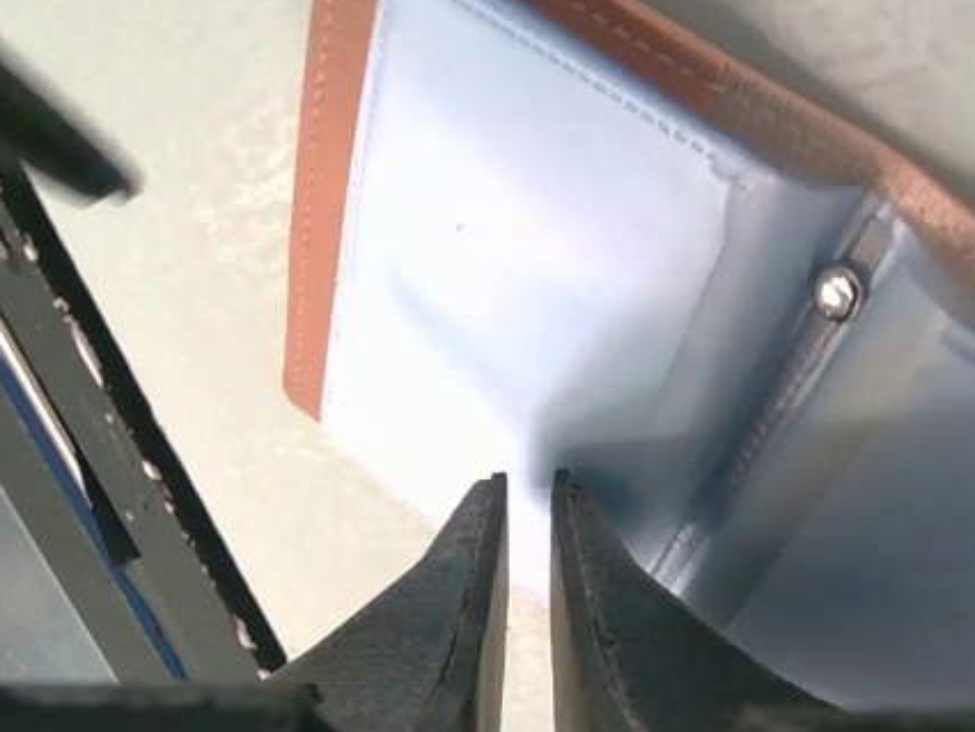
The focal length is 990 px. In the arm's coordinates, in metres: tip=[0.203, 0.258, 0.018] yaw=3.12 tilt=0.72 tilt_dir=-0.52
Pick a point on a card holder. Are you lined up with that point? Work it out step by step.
Card holder: at (641, 285)
Going straight down, the gripper lands at: (564, 470)
Gap right in the image ≈ 0.018 m
Gap up in the image ≈ 0.041 m
Image right, in the arm's axes = (cos(yaw), sin(yaw)) = (cos(3.12), sin(3.12)) = (-1.000, 0.022)
Image up, in the arm's axes = (-sin(yaw), cos(yaw)) = (-0.022, -1.000)
Move = gap right × image right + gap up × image up = 0.018 × (-1.000, 0.022) + 0.041 × (-0.022, -1.000) = (-0.019, -0.041) m
Target = tip + move = (0.203, 0.258) + (-0.019, -0.041) = (0.184, 0.217) m
Distance to move = √((-0.019)² + (-0.041)²) = 0.045 m
Lined up (within 0.02 m)? 0.045 ≥ 0.02, so no
